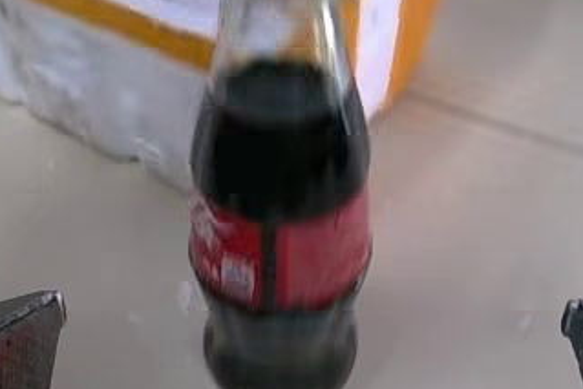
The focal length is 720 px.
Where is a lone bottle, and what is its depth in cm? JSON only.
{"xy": [280, 199], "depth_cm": 18.2}
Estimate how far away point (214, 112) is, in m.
0.182
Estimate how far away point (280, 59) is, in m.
0.168
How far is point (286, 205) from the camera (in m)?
0.182
